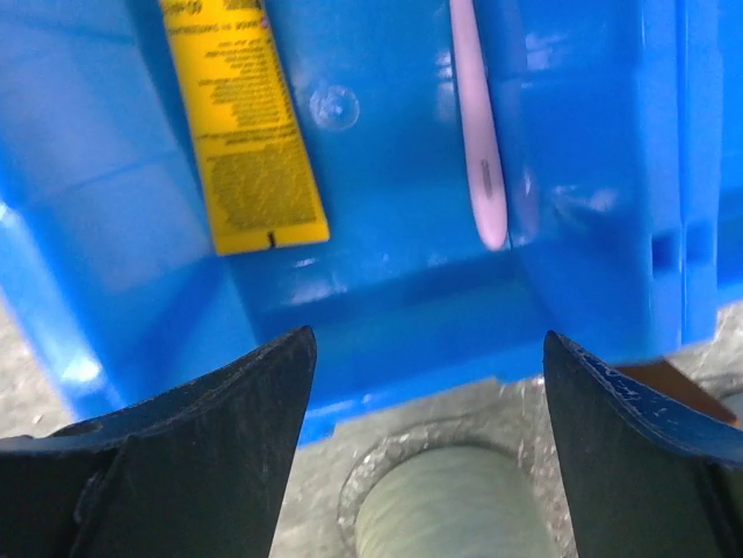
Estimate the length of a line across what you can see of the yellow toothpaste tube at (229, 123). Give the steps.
True size ≈ 3.7 cm
Edge pixels: (191, 132), (293, 109)
Apparent size = sqrt((293 - 191)^2 + (132 - 109)^2) = 105 px
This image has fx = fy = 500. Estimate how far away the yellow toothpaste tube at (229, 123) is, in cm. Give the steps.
Distance from the camera = focal length * true size / apparent size = 500 * 3.7 / 105 = 17.6 cm
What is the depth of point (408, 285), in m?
0.234
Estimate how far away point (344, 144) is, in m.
0.206
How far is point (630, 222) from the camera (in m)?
0.132
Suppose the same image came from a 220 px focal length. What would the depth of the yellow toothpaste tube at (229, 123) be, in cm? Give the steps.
Distance from the camera = focal length * true size / apparent size = 220 * 3.7 / 105 = 7.8 cm
